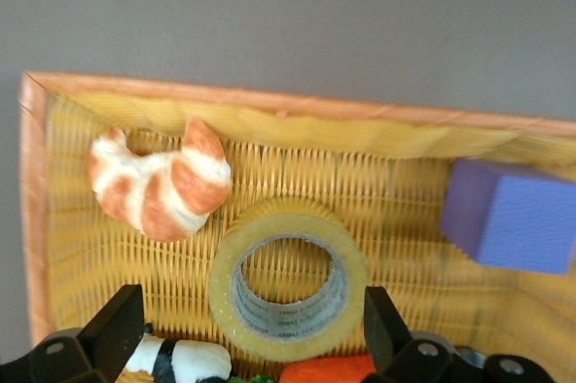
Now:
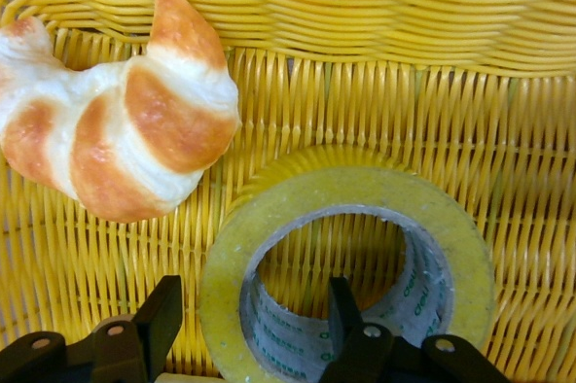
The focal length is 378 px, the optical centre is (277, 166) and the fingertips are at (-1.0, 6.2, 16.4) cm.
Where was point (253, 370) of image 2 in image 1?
[237, 326]
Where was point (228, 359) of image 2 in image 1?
[223, 319]
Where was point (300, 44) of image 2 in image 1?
[266, 139]
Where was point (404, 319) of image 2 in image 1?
[327, 300]
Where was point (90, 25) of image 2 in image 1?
[144, 127]
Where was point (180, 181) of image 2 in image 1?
[198, 219]
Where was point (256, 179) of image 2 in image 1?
[241, 216]
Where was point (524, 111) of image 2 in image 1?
[398, 177]
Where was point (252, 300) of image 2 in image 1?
[238, 288]
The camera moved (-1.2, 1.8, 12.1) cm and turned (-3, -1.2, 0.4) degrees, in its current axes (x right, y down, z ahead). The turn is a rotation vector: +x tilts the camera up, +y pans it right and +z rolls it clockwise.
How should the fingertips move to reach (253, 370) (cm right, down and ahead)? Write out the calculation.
In image 1: (237, 326)
Lens distortion: small
Corrected for the turn = (237, 326) rotated by (3, 1.2, -0.4) degrees = (247, 303)
Parallax in y = 303 - 370 = -67 px
Pixels from centre = 303 - 166 = 137 px
Depth = (focal length * move down - pixels from centre * move ahead) / parallax = (378 * 1.8 - 137 * 12.1) / (-67) = (680.4 - 1657.7) / (-67) = -977.3 / (-67) = 14.6 cm
Right of the camera = (x - centre x) * depth / focal length = (253 - 277) * 14.6 / 378 = -0.9 cm
Down from the camera = (y - centre y) * depth / focal length = (370 - 166) * 14.6 / 378 = 7.9 cm
From the fingertips = (right, down, depth) - fingertips = (-0.9, 7.9, 14.6) - (-1.0, 6.2, 16.4) = (0.1, 1.7, -1.8) cm
Between the fingers? maybe
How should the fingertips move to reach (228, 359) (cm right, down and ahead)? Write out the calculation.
In image 1: (223, 319)
Lens distortion: small
Corrected for the turn = (223, 319) rotated by (3, 1.2, -0.4) degrees = (233, 296)
Parallax in y = 296 - 359 = -63 px
Pixels from centre = 296 - 166 = 130 px
Depth = (focal length * move down - pixels from centre * move ahead) / parallax = (378 * 1.8 - 130 * 12.1) / (-63) = (680.4 - 1573) / (-63) = -892.6 / (-63) = 14.2 cm
Right of the camera = (x - centre x) * depth / focal length = (228 - 277) * 14.2 / 378 = -1.8 cm
Down from the camera = (y - centre y) * depth / focal length = (359 - 166) * 14.2 / 378 = 7.3 cm
From the fingertips = (right, down, depth) - fingertips = (-1.8, 7.3, 14.2) - (-1.0, 6.2, 16.4) = (-0.8, 1.1, -2.2) cm
Between the fingers? yes
